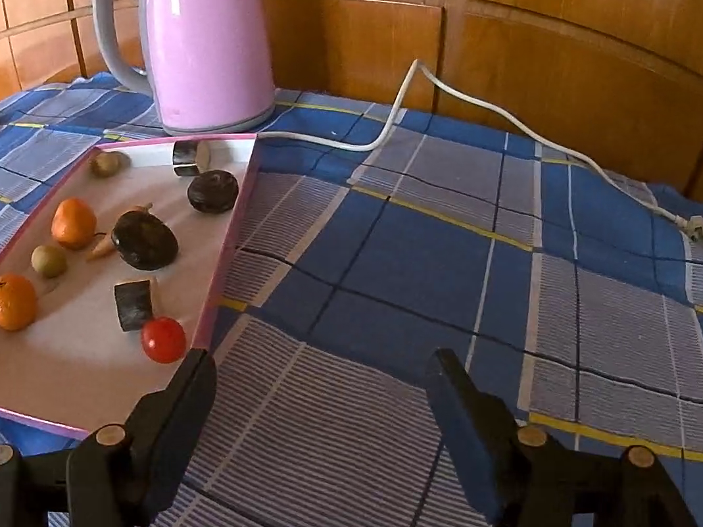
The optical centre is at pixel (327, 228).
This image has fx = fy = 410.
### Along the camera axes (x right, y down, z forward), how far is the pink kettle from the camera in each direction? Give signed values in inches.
(-4.8, -8.7, 14.2)

